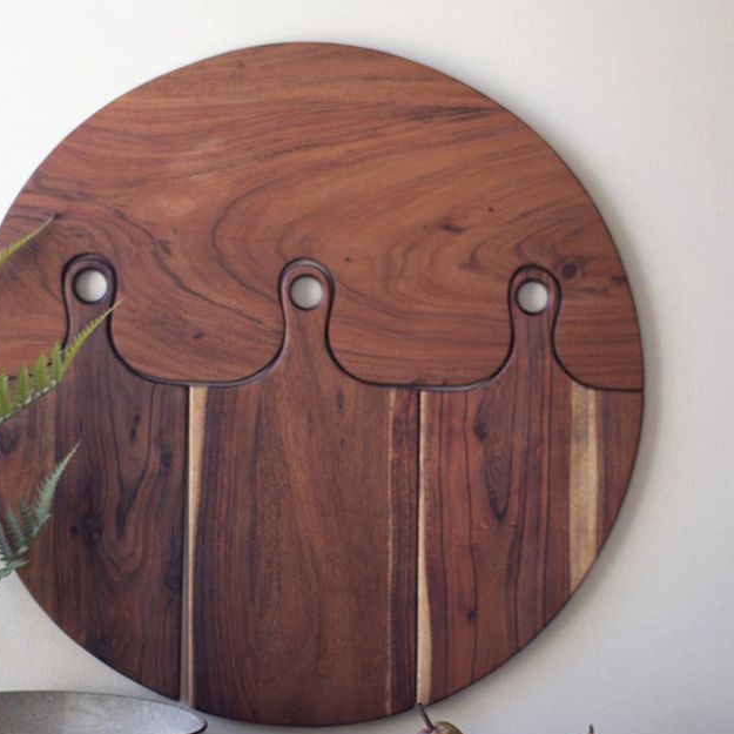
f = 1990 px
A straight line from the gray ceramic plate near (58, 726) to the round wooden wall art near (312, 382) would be 0.41 m long.
